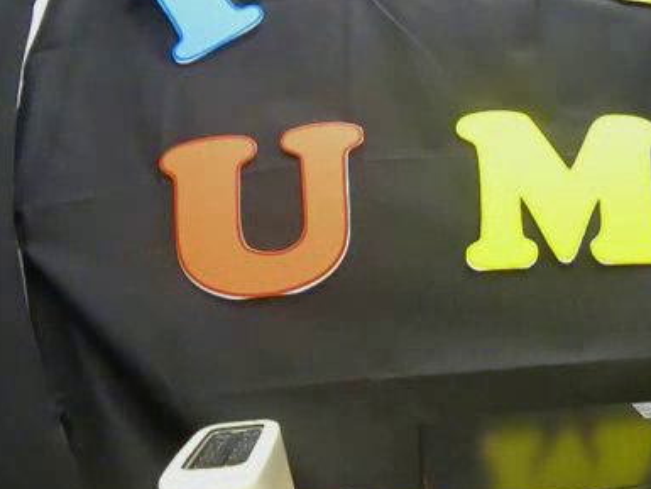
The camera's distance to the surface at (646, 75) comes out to 0.79 metres.
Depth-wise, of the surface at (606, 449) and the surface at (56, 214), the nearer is the surface at (606, 449).
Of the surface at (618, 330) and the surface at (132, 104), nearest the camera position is the surface at (618, 330).
